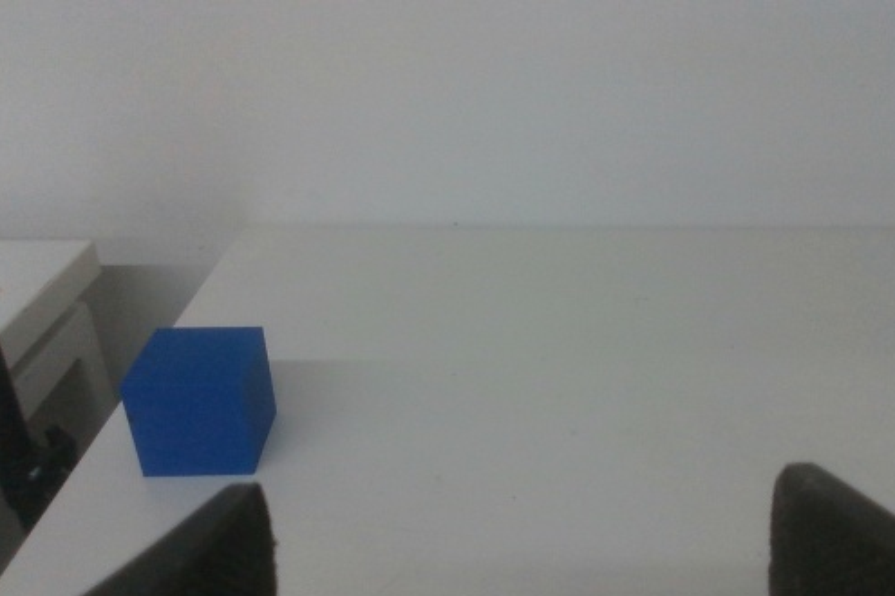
Current distance from fingertips to the blue cube?
[a] 27.9 cm
[b] 59.0 cm
a
